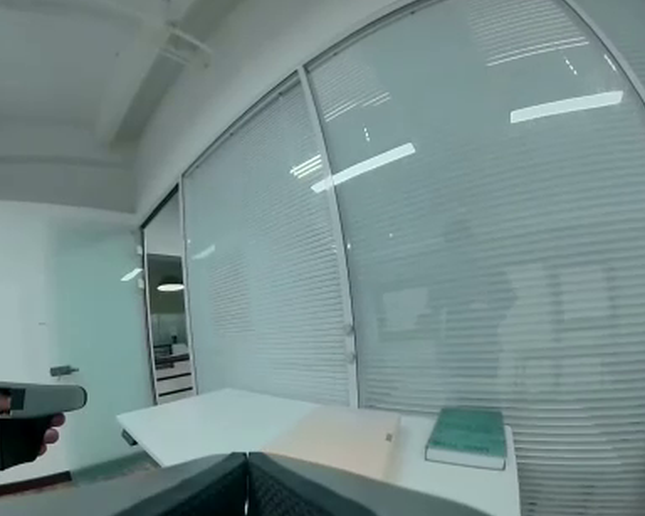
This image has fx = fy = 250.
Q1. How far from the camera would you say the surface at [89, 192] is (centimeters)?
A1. 193.6 centimeters.

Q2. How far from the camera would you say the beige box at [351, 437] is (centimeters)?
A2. 48.1 centimeters.

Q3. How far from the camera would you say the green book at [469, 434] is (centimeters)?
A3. 47.6 centimeters.

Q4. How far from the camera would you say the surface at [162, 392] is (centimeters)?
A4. 179.5 centimeters.

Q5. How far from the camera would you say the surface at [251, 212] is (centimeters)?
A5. 126.4 centimeters.

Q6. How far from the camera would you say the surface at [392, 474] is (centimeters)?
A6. 40.9 centimeters.

